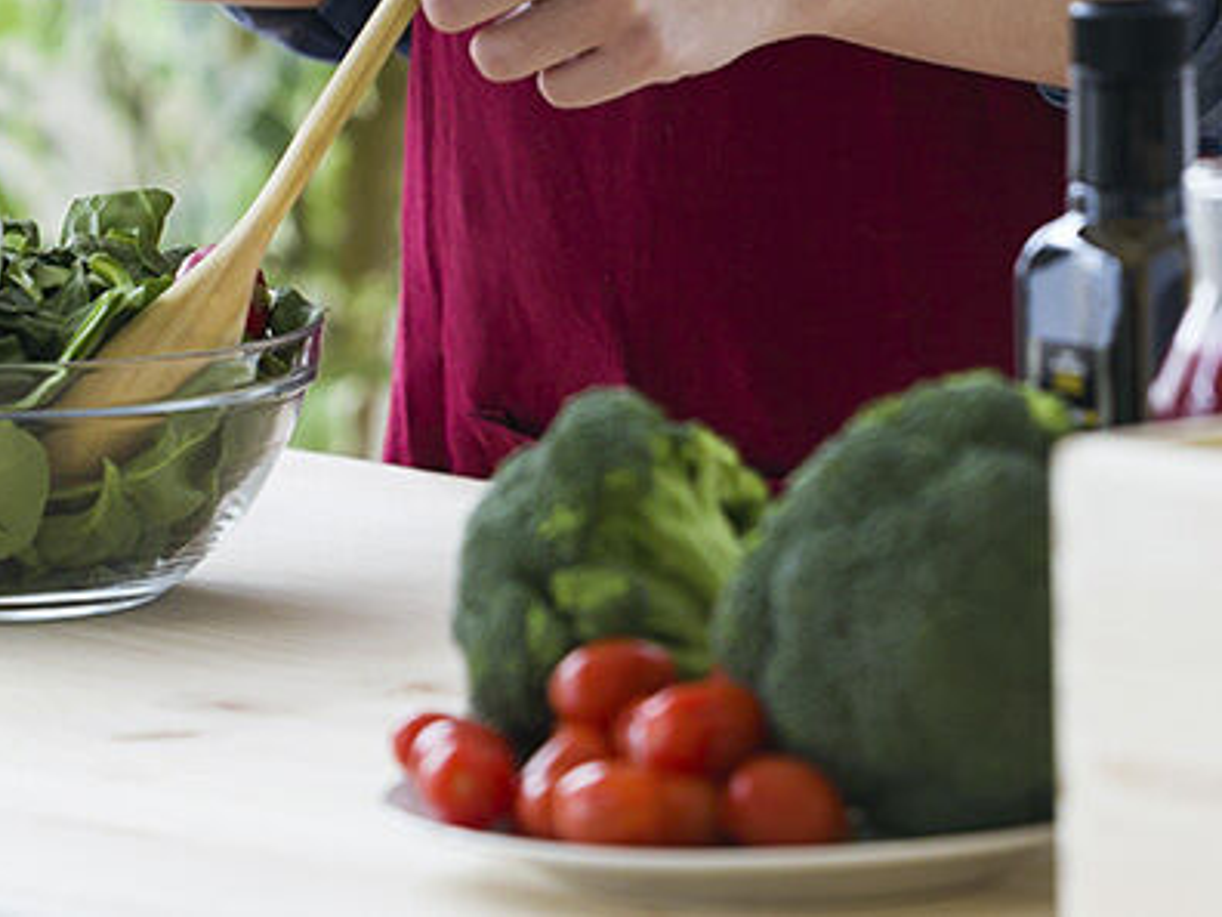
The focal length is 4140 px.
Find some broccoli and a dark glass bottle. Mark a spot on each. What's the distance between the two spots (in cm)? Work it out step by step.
Broccoli: at (911, 606), depth ≈ 113.7 cm
Dark glass bottle: at (1112, 217), depth ≈ 120.8 cm
Gap across the image ≈ 12.7 cm
Depth gap = 120.8 - 113.7 = 7.1 cm
Distance = √(gap across the image² + depth gap²) = √(12.7² + 7.1²) = 14.5 cm
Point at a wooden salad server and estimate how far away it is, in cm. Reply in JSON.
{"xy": [245, 248], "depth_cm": 151.2}
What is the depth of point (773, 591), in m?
1.164
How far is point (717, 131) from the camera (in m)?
1.867
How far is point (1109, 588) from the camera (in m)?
1.071
